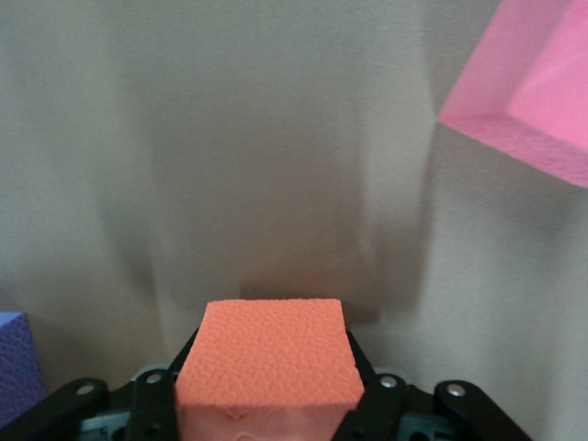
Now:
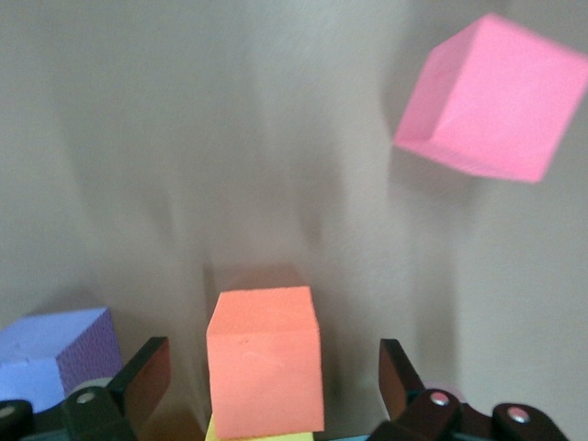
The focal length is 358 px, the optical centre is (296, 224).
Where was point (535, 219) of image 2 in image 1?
out of view
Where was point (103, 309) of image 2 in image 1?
[16, 314]
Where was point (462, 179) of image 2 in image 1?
[553, 190]
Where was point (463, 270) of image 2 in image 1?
[533, 334]
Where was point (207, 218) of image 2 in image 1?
[150, 212]
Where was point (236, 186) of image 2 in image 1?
[191, 169]
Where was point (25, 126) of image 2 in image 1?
out of view
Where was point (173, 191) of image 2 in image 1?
[105, 169]
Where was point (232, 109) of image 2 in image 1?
[189, 52]
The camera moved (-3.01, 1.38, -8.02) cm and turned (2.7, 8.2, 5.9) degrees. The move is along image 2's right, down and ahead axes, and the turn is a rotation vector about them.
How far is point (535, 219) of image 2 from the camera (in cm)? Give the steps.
Match in image 1: out of view, so can't triangulate
Estimated depth ~ 23.9 cm
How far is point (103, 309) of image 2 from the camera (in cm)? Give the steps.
Match in image 1: (16, 314)
Lens distortion: small
Without the rotation = (16, 314) rotated by (-2.7, -8.2, -5.9) degrees = (-69, 382)
Disparity in x = -69 - 103 = -172 px
Pixels from centre = -69 - 296 = -365 px
Depth = (focal length * move right - pixels from centre * move ahead) / disparity = (358 * (-3.01) - (-365) * (-8.02)) / (-172) = (-1077.58 - 2927.3) / (-172) = -4004.88 / (-172) = 23.3 cm
